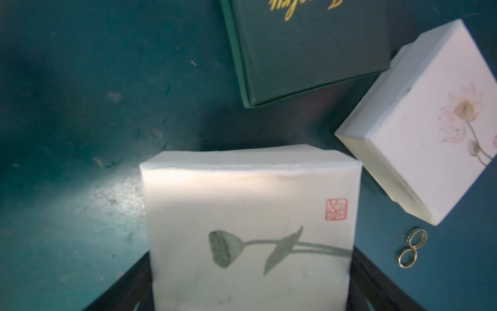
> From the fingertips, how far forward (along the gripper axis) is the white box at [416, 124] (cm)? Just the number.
4.1
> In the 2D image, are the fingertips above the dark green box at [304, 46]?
no
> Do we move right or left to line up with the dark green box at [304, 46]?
right
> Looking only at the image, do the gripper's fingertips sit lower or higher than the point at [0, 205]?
lower
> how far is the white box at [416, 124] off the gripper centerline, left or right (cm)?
10.4 right
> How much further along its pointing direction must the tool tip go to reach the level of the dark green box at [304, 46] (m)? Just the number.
0.040
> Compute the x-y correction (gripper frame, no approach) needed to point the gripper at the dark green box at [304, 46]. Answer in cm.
2.8 right / 9.3 up
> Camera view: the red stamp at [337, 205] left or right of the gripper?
right
